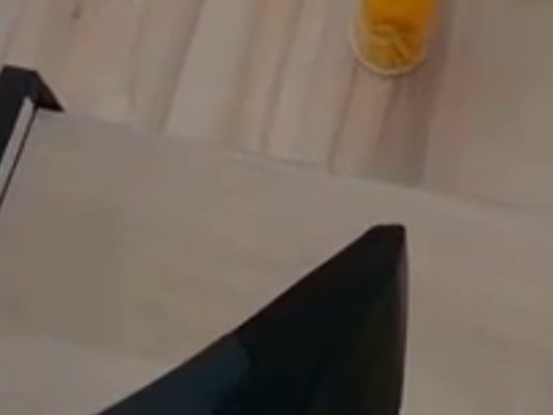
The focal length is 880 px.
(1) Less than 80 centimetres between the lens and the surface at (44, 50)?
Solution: Yes.
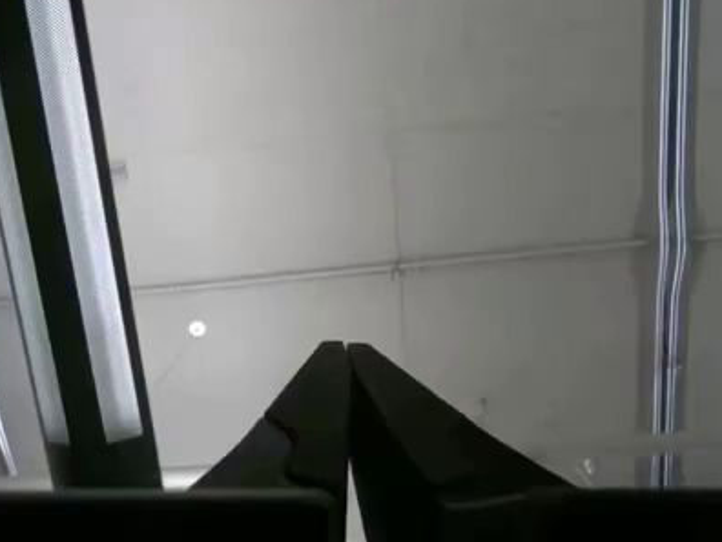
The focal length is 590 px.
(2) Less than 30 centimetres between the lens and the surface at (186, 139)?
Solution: No.
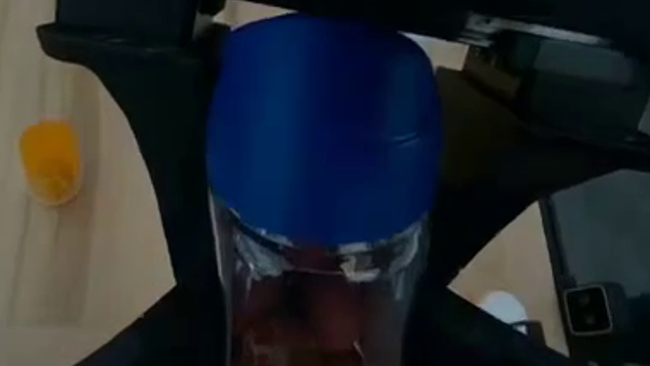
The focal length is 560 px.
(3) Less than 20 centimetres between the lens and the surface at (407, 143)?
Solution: Yes.
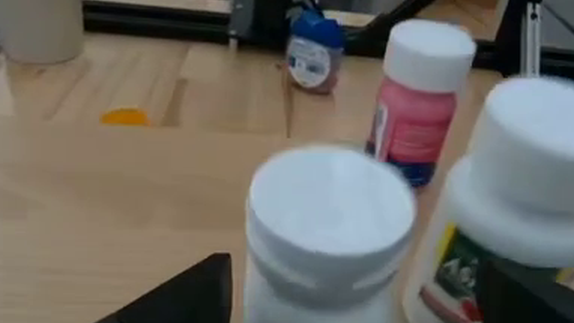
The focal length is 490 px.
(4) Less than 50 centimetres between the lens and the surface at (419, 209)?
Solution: Yes.
